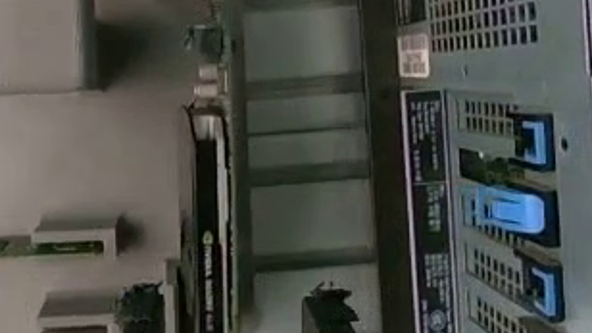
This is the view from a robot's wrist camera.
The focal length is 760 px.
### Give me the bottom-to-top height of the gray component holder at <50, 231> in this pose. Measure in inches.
approximately 1.2in

